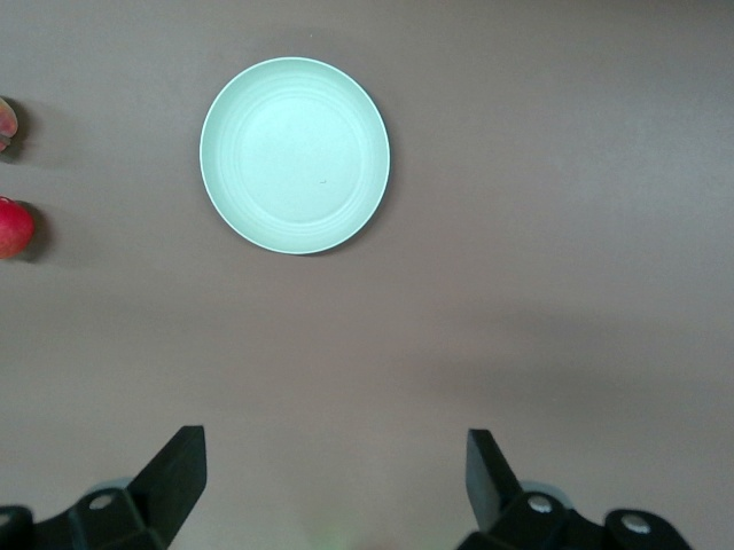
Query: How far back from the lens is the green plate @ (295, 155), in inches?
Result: about 21.5 in
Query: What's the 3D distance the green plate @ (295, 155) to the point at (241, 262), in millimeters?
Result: about 156 mm
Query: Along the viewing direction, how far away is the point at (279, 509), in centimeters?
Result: about 65.3 cm
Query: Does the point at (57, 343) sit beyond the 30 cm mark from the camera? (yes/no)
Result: yes
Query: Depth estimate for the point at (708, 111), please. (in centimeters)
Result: about 51.9 cm
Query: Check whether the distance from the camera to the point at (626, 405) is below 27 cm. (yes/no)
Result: no
